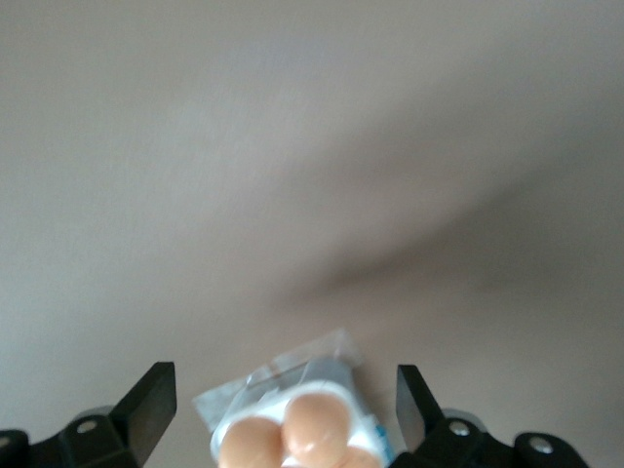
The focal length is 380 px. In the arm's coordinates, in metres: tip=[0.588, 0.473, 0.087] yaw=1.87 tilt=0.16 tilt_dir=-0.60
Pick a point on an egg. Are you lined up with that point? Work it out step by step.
Egg: pixel (317, 419)
Going straight down, the gripper lands at: (314, 294)
Offset right in the picture: about 0.007 m
Offset up in the picture: about -0.060 m
Picture right, in the arm's axes = (cos(yaw), sin(yaw)) = (cos(1.87), sin(1.87)) = (-0.295, 0.956)
Picture up, in the arm's axes = (-sin(yaw), cos(yaw)) = (-0.956, -0.295)
Move = offset right * picture right + offset up * picture up = 0.007 * (-0.295, 0.956) + (-0.060) * (-0.956, -0.295) = (0.055, 0.024) m
Target = tip + move = (0.588, 0.473) + (0.055, 0.024) = (0.643, 0.497) m
Distance to move = sqrt(0.055^2 + 0.024^2) = 0.060 m
Lined up (within 0.02 m)? 0.060 >= 0.02, so no
